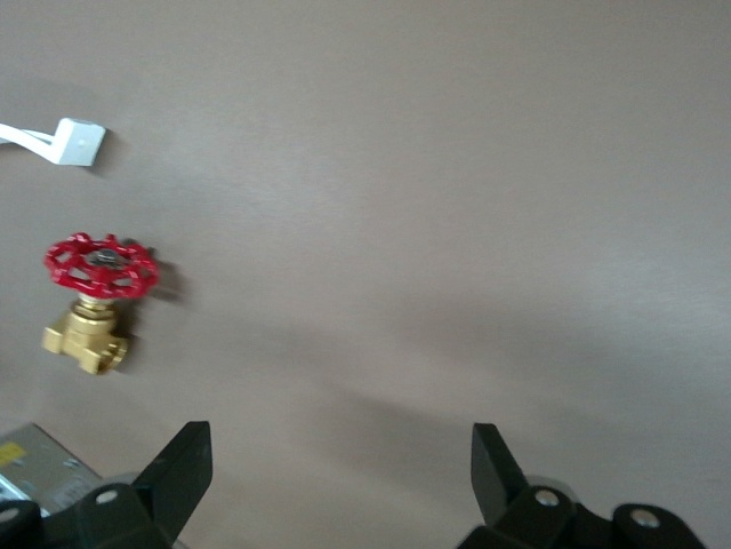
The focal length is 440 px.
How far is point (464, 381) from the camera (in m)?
0.246
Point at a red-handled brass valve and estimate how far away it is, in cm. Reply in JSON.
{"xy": [107, 271], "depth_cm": 22.0}
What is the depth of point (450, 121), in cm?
23.8
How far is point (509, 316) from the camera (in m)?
0.242
